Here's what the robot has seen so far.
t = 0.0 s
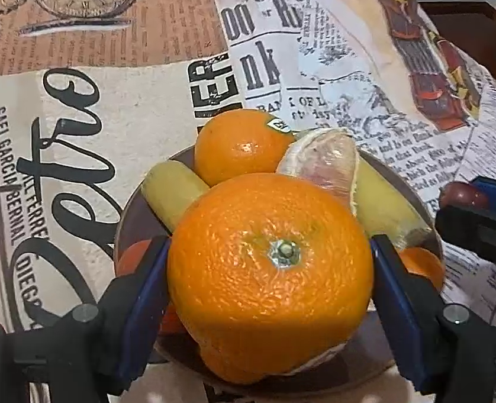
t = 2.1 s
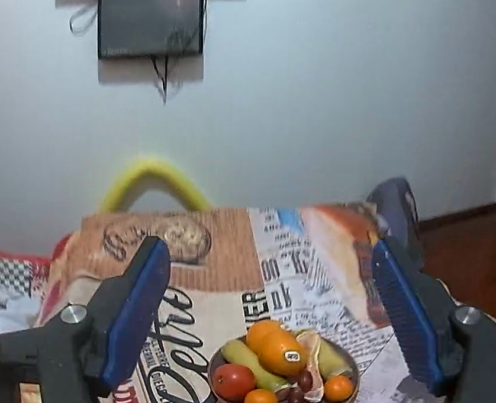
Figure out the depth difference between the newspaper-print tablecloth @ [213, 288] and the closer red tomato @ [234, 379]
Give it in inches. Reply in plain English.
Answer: Around 10.0 inches deeper.
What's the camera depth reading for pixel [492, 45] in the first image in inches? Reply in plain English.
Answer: The camera is 56.9 inches from pixel [492, 45] in the first image.
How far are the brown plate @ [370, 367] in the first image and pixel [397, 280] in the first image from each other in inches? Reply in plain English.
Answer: roughly 3.6 inches
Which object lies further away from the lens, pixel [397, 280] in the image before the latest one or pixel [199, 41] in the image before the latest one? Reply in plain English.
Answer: My answer is pixel [199, 41] in the image before the latest one.
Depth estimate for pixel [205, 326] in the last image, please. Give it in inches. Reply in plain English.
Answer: Its depth is about 22.1 inches.
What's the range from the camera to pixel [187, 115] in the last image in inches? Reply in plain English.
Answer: I'd estimate 55.4 inches.
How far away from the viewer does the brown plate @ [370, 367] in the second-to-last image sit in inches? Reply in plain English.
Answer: The brown plate @ [370, 367] in the second-to-last image sits about 6.2 inches away.
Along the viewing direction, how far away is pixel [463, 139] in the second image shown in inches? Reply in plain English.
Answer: Around 70.7 inches.
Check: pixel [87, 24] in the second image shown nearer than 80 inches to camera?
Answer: Yes
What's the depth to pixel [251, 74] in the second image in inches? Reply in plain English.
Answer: It's 55.0 inches away.
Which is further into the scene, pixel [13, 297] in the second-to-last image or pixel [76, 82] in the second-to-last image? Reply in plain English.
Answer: The farther one is pixel [76, 82] in the second-to-last image.
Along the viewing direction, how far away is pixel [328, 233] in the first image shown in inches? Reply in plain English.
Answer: 3.9 inches, roughly.
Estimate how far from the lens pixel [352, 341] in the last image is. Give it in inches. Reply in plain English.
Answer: It's 20.1 inches away.
